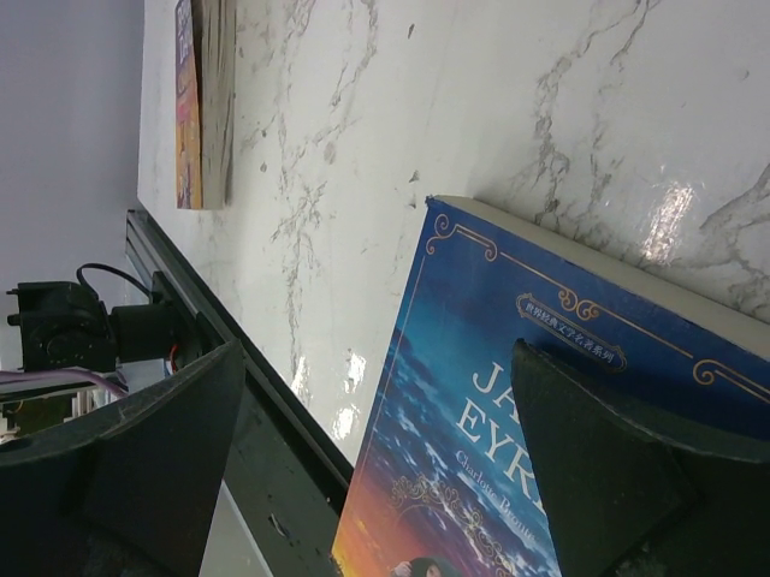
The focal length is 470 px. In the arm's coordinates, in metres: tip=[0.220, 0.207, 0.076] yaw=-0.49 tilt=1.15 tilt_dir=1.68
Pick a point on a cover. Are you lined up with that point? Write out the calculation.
Cover: at (442, 504)
Going straight down, the gripper lands at: (460, 344)
Gap right in the picture ~ -0.013 m
Gap up in the picture ~ -0.066 m
Picture right, in the arm's axes = (cos(yaw), sin(yaw)) = (cos(-0.49), sin(-0.49)) = (0.882, -0.471)
Picture up, in the arm's axes = (-sin(yaw), cos(yaw)) = (0.471, 0.882)
Move = gap right * picture right + gap up * picture up = -0.013 * (0.882, -0.471) + (-0.066) * (0.471, 0.882) = (-0.043, -0.052) m
Goal = tip + move = (0.220, 0.207) + (-0.043, -0.052) = (0.177, 0.155) m
Distance to move = sqrt((-0.043)**2 + (-0.052)**2) = 0.067 m
Lined up (within 0.02 m)? 0.067 >= 0.02, so no
